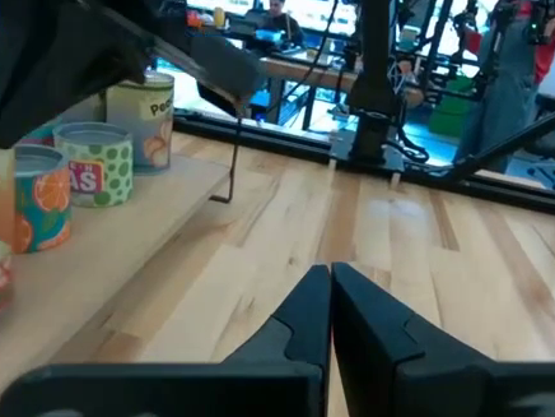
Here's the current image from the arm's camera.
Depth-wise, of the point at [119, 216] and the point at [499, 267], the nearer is the point at [119, 216].
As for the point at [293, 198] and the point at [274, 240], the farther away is the point at [293, 198].
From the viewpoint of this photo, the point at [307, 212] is 529 mm away.
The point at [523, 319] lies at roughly 387 mm from the camera.
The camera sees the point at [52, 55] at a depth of 197 mm.
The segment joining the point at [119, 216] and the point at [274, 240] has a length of 166 mm.
